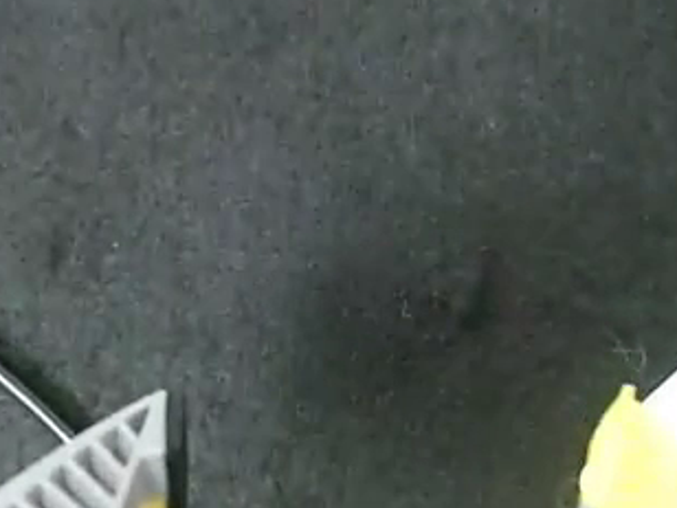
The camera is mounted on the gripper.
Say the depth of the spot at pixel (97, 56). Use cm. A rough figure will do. ~15 centimeters.
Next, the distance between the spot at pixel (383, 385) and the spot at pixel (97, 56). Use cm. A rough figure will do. ~7 centimeters.
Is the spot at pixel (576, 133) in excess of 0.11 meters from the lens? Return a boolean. True
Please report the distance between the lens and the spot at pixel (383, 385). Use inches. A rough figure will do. ~6 inches.
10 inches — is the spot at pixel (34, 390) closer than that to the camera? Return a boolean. True
